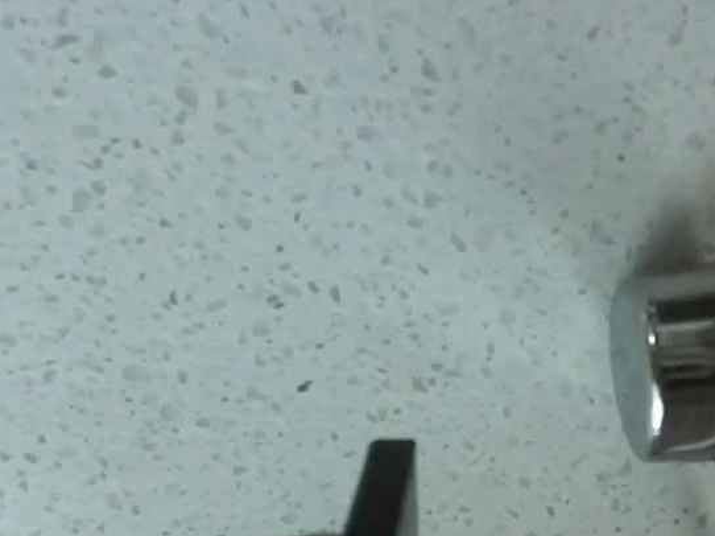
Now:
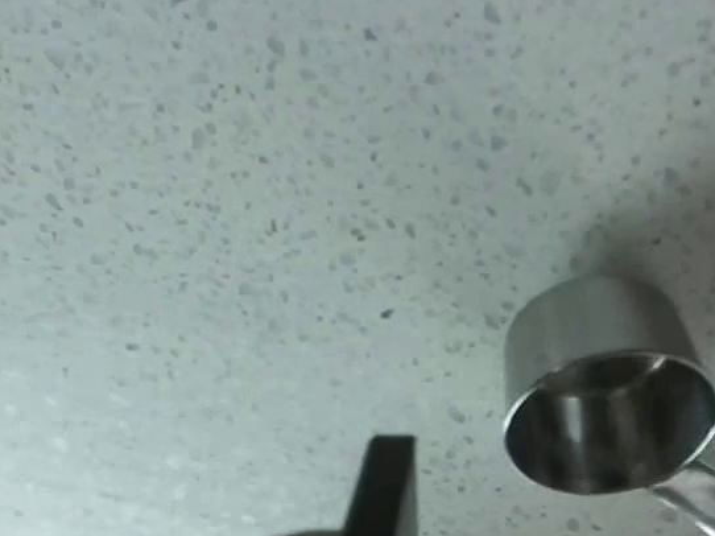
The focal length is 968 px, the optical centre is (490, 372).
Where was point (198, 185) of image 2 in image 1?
[78, 254]
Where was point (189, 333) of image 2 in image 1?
[52, 432]
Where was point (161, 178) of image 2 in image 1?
[28, 247]
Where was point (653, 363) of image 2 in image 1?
moved
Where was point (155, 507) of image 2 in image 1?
out of view
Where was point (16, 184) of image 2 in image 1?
out of view
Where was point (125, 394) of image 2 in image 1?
out of view
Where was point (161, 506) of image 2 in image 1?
out of view
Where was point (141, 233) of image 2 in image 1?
out of view
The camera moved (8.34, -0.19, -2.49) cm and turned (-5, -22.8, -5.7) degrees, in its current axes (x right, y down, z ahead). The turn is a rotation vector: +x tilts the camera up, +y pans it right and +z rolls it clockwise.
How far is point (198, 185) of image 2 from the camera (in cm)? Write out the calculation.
Same point in image 1: (78, 254)
Lens distortion: small
Corrected for the turn = (78, 254) rotated by (5, 22.8, 5.7) degrees = (499, 160)
Shift in x = 499 - 198 = 301 px
Pixels from centre = 499 - 490 = 9 px
Depth = (focal length · move right - pixels from centre · move ahead) / shift = (968 · 8.34 - 9 · (-2.49)) / 301 = (8073.12 - (-22.41)) / 301 = 8095.53 / 301 = 26.9 cm
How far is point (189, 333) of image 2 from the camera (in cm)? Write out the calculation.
Same point in image 1: (52, 432)
Lens distortion: small
Corrected for the turn = (52, 432) rotated by (5, 22.8, 5.7) degrees = (464, 323)
Shift in x = 464 - 189 = 275 px
Pixels from centre = 464 - 490 = -26 px
Depth = (focal length · move right - pixels from centre · move ahead) / shift = (968 · 8.34 - (-26) · (-2.49)) / 275 = (8073.12 - 64.74) / 275 = 8008.38 / 275 = 29.1 cm
